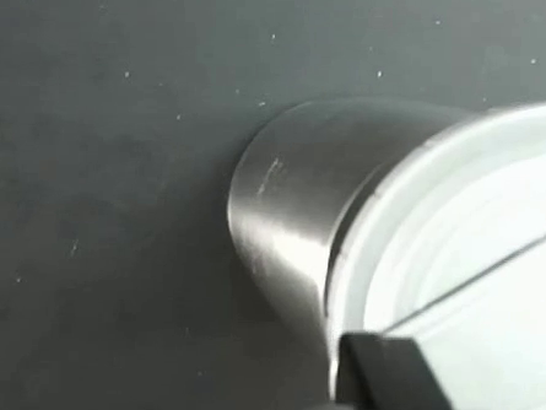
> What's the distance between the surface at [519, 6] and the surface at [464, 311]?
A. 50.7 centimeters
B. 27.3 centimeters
B.
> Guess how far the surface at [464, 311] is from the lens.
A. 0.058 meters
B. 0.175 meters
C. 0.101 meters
B.
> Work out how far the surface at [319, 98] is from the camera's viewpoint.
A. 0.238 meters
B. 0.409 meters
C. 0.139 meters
B.
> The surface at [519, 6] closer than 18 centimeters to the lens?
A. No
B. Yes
A.
